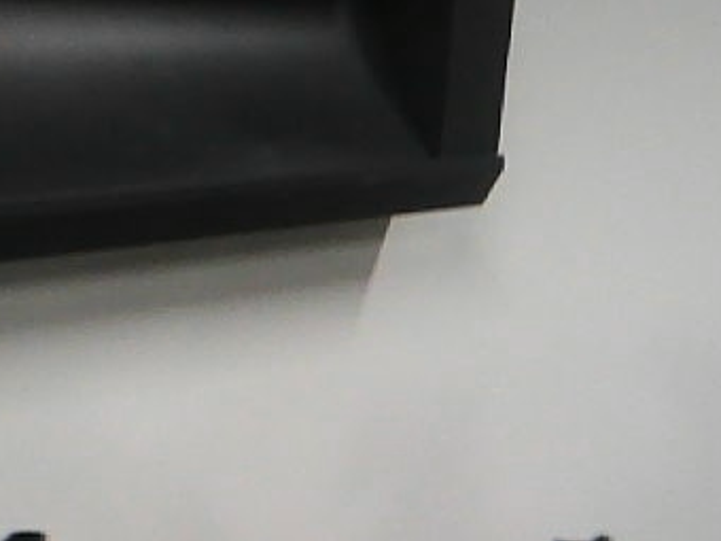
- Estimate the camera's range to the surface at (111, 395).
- 18.2in
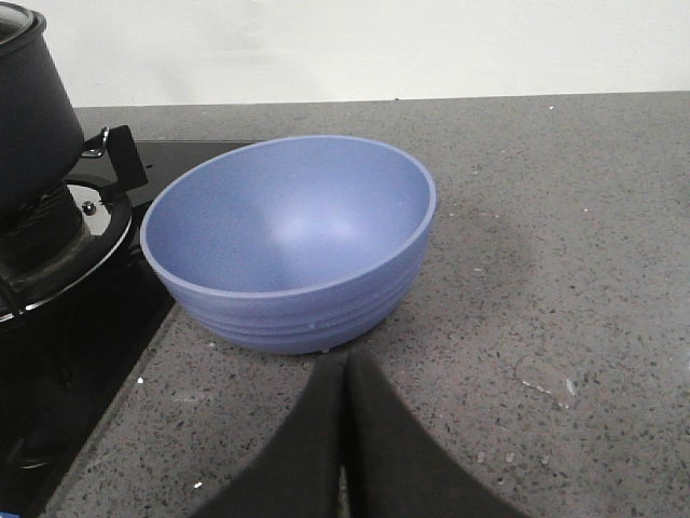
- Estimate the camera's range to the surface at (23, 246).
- 13.3in
